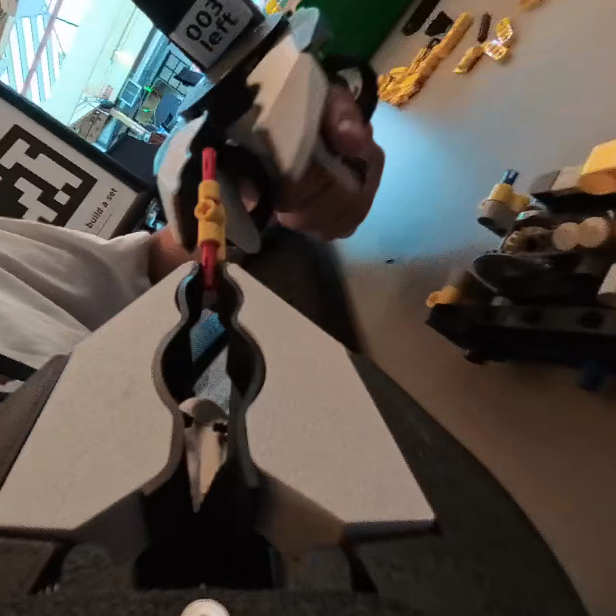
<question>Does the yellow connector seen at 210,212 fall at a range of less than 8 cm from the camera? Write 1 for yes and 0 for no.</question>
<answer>0</answer>
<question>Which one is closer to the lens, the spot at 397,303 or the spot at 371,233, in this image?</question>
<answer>The spot at 397,303</answer>
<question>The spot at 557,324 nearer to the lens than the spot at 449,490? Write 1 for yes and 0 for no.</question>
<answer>0</answer>
